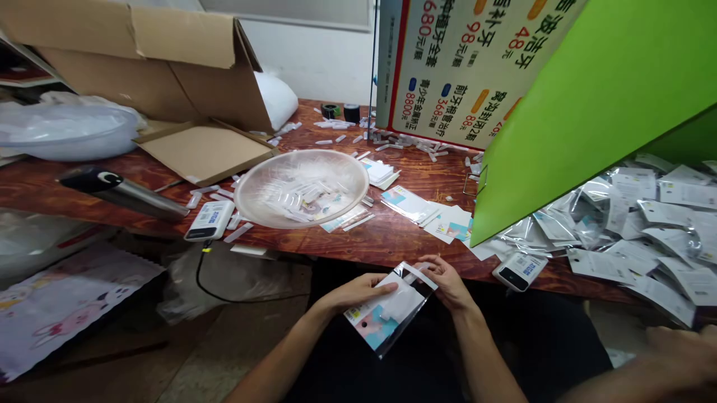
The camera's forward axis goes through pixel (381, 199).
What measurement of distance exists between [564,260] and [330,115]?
4.032 ft

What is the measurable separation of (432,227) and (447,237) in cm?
5.4

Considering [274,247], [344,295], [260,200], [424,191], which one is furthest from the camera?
[424,191]

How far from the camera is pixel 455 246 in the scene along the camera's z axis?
0.488 m

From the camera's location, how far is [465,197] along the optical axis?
24.71 inches

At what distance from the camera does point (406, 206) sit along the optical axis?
0.568 meters

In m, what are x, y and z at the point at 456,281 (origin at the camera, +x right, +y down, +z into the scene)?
(0.153, 0.221, 0.361)

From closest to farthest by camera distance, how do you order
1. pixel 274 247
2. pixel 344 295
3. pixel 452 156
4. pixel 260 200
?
pixel 344 295, pixel 274 247, pixel 260 200, pixel 452 156

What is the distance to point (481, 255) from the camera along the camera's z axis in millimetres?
477

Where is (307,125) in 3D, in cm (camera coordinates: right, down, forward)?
(-38.1, -50.5, 91.3)

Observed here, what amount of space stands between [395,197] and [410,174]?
16.8cm

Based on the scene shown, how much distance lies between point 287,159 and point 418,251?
1.753 feet

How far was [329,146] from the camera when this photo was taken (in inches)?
31.09

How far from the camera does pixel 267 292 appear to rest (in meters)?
0.921

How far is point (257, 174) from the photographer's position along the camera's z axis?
1.666 feet

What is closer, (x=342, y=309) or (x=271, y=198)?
(x=342, y=309)

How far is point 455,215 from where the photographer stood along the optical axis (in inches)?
22.06

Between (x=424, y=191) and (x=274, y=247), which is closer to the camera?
(x=274, y=247)

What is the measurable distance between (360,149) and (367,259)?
0.609m

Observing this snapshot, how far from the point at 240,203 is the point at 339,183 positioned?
27.0 cm

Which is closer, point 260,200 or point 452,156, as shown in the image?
point 260,200

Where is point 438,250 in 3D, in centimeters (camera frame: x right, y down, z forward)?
(15.4, 17.9, 47.5)

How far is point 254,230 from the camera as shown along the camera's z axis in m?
0.483
